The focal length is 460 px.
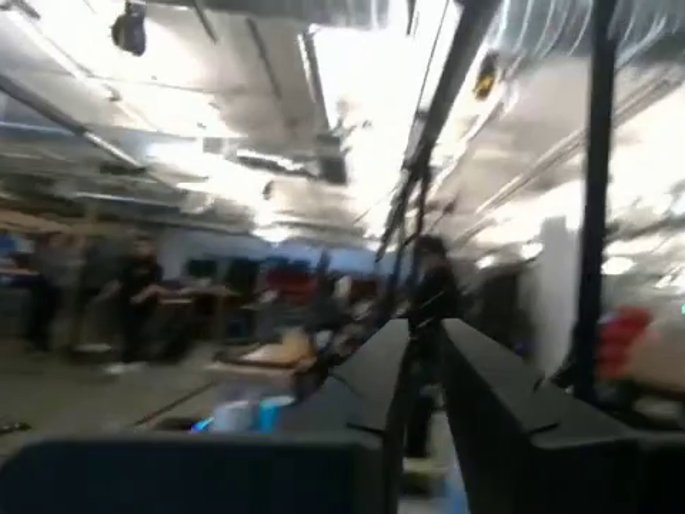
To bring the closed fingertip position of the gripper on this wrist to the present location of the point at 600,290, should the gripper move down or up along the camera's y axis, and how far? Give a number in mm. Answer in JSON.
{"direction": "down", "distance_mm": 36}

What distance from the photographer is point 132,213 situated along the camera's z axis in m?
5.324

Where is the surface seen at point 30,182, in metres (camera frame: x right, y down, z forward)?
(-3.283, -0.792, 5.214)

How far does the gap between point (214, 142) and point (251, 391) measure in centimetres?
338.9

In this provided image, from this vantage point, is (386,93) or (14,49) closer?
(386,93)

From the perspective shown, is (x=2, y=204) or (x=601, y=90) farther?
(x=2, y=204)

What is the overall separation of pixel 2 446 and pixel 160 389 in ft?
4.298

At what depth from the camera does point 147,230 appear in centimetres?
531.9

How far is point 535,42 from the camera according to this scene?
1957mm

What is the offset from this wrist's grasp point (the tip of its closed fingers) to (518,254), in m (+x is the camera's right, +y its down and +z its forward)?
(1.700, -0.041, 4.256)

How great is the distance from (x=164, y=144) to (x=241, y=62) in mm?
1861

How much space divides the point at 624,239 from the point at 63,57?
16.283 ft

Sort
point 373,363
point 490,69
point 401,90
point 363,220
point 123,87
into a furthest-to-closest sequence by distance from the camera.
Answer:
point 363,220, point 123,87, point 401,90, point 490,69, point 373,363

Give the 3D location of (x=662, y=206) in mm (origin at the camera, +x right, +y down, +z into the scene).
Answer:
(2744, -436, 3689)

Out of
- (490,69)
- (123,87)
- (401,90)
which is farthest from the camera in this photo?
(123,87)

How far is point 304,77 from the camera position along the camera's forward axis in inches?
136.11

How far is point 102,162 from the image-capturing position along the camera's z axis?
5.254 metres

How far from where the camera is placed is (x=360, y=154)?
4.188m

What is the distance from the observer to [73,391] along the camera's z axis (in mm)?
4089

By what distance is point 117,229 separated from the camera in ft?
17.429

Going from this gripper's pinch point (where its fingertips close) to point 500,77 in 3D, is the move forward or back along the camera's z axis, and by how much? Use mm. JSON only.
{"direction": "forward", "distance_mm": 2782}

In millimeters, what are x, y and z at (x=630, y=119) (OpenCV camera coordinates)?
(1958, -941, 2961)

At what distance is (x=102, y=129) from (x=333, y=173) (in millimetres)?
2397

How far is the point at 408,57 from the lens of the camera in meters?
2.875

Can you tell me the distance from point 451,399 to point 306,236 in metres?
5.052

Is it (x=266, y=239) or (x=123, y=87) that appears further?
(x=266, y=239)

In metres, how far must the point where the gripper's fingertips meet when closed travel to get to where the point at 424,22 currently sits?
2.747
